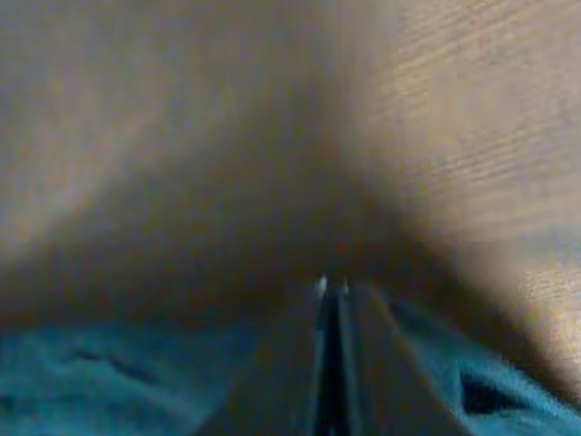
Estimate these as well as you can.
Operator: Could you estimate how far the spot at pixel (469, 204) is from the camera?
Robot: around 174 mm
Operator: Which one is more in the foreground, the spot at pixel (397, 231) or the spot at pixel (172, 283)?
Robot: the spot at pixel (397, 231)
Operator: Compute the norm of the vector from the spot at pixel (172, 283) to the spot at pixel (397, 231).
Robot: around 91 mm
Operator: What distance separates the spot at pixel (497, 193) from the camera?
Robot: around 171 mm
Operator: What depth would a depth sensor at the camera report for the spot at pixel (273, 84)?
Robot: around 199 mm
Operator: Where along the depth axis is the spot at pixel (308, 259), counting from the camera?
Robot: around 200 mm
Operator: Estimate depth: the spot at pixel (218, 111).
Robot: around 210 mm
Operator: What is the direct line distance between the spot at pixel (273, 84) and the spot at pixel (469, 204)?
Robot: around 75 mm
